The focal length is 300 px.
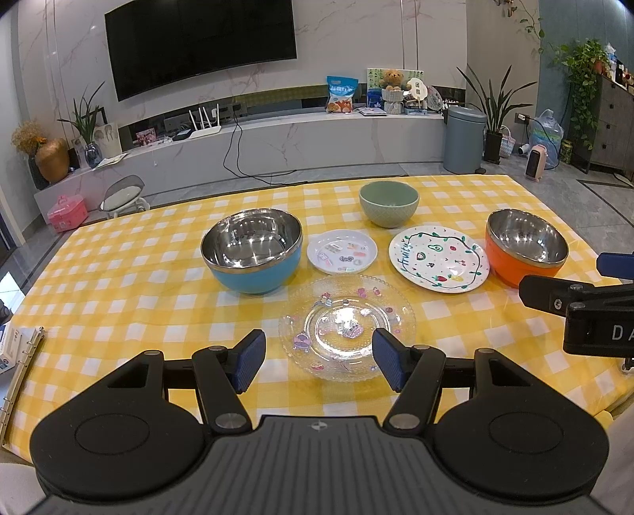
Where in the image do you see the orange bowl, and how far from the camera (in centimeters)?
(527, 247), 34.8 centimeters

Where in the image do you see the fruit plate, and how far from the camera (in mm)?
[439, 258], 399 mm

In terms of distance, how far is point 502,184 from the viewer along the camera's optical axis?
594mm

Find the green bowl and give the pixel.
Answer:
[388, 203]

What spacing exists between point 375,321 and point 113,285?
1.377 ft

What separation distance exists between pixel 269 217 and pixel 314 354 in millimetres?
196

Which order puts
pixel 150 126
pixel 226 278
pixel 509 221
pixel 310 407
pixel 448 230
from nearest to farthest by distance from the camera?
pixel 310 407 < pixel 226 278 < pixel 509 221 < pixel 448 230 < pixel 150 126

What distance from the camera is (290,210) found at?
53.7 centimetres

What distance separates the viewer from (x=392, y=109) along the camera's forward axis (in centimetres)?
164.7

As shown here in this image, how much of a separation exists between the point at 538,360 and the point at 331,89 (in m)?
1.859

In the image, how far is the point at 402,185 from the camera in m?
0.480

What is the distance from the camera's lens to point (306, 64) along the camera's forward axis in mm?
1557

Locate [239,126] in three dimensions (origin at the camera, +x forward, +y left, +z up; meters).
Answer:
(1.629, 0.486, 0.853)

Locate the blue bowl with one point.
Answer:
(251, 251)

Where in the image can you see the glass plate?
[346,326]

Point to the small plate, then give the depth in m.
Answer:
(341, 251), 0.428 m

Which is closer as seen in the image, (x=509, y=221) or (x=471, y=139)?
(x=509, y=221)

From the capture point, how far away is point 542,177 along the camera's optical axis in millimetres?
1597

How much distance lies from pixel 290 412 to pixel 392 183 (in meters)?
0.397

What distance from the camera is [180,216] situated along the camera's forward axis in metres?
0.564

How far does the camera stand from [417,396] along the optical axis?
0.226ft

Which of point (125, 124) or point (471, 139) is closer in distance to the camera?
point (471, 139)

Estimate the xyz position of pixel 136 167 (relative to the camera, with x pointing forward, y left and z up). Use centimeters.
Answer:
(159.6, 119.6, 64.1)
